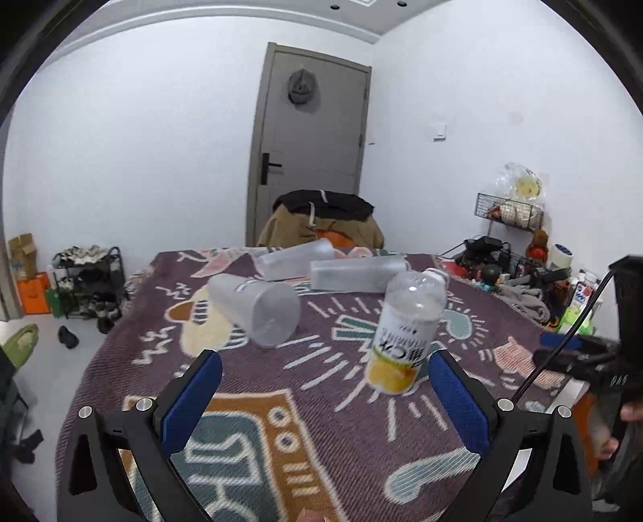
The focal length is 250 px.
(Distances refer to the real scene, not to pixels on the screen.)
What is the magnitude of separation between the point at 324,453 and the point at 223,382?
0.131 meters

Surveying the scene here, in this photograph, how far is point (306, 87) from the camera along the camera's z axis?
4.357ft

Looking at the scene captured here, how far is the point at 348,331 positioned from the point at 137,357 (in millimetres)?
297

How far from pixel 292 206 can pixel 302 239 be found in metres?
0.165

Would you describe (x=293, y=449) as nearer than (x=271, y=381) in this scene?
Yes

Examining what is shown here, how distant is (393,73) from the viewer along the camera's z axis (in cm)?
127.9

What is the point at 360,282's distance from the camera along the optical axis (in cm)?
47.3

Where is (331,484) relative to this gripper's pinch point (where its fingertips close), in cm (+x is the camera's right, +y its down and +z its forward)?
(0.6, 12.9, 1.6)

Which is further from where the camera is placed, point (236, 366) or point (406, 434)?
point (236, 366)

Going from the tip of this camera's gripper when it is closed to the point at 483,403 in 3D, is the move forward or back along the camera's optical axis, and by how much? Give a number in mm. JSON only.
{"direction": "back", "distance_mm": 67}

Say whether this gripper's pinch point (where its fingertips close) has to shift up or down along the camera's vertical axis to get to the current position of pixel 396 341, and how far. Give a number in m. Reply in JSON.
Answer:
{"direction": "down", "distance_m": 0.025}

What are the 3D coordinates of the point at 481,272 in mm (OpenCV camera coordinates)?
(413, -16, 556)

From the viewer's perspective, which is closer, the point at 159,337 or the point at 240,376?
the point at 240,376

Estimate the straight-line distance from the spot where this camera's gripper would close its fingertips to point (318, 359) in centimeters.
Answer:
17.9

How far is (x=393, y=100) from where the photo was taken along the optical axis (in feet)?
4.441

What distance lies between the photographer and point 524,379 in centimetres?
25.7

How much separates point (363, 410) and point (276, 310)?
0.515 feet

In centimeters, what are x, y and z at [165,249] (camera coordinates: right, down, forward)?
(-115.0, -21.8, 152.7)

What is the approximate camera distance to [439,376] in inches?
3.66

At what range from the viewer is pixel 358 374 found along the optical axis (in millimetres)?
279

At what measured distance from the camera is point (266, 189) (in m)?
1.654

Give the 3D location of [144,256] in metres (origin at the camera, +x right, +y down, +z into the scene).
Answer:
(-1.318, -0.165, 1.475)

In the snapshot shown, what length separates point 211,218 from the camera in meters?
1.588

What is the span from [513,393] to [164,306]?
546 mm

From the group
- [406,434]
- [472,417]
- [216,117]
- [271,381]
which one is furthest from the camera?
[216,117]

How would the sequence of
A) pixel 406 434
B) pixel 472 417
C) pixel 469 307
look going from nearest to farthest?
pixel 472 417
pixel 406 434
pixel 469 307

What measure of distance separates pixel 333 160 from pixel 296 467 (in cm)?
192.0
